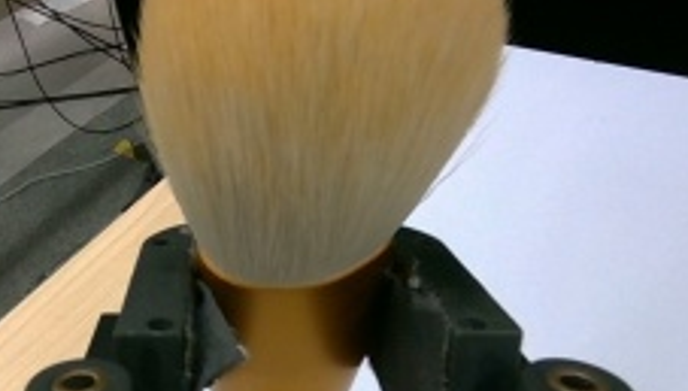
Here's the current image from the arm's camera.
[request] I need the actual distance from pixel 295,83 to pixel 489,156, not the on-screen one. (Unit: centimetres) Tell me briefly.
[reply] The estimated distance from pixel 489,156 to pixel 295,83 is 37.8cm.
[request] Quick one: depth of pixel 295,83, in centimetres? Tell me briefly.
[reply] The depth of pixel 295,83 is 6.6cm.
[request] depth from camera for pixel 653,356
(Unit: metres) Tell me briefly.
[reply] From the lens, pixel 653,356 is about 0.319m away.
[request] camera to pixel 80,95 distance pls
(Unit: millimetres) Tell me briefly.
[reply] The camera is separated from pixel 80,95 by 1737mm.
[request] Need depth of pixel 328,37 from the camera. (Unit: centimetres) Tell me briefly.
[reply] Pixel 328,37 lies at roughly 6.4cm from the camera.
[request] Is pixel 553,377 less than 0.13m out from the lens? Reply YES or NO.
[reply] YES
